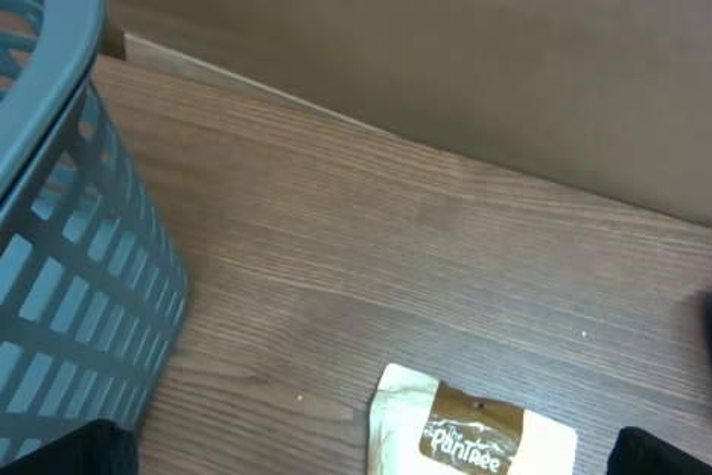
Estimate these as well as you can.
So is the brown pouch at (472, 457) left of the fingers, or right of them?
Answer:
Right.
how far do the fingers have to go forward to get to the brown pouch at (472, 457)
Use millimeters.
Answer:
About 192 mm.
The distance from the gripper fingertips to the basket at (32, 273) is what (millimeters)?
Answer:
About 159 mm.
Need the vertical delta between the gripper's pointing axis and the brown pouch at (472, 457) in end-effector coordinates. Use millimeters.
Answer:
203 mm down.
